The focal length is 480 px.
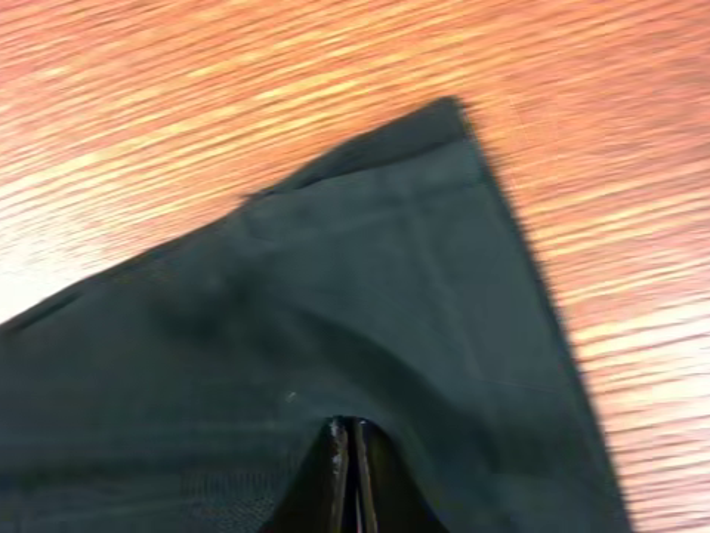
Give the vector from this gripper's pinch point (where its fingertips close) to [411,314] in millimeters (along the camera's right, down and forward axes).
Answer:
(11, -24, 6)

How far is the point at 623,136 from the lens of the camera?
0.100 metres

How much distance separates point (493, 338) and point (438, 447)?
0.025 meters

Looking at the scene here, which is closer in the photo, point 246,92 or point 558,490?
point 558,490

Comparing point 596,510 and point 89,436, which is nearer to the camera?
point 596,510

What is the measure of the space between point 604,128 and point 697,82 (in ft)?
0.070

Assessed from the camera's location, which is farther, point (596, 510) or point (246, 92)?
point (246, 92)

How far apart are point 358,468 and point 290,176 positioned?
65 mm

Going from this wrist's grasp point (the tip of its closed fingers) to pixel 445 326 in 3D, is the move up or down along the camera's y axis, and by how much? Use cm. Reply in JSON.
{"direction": "up", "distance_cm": 2.2}

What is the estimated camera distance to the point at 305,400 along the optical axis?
4.09 inches

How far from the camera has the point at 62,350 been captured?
0.114m

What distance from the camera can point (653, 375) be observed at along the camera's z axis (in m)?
0.093

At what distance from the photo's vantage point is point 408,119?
10.7 cm

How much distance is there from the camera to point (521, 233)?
100 millimetres

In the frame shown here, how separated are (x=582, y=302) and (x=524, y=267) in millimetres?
14

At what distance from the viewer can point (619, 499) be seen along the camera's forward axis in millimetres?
91

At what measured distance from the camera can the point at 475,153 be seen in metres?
0.103

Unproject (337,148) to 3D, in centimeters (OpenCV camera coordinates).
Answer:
(-0.4, -2.7, 10.8)

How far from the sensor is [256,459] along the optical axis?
105 mm

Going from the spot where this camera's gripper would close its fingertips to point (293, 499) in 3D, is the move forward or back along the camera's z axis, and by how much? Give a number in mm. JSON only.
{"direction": "back", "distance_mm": 33}

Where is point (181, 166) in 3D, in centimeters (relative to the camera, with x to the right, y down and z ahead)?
(-4.1, -2.4, 11.4)

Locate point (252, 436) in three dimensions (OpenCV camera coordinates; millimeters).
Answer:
(-22, 37, 105)

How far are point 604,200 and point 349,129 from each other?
0.057m

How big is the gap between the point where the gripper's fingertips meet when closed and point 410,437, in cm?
1.1
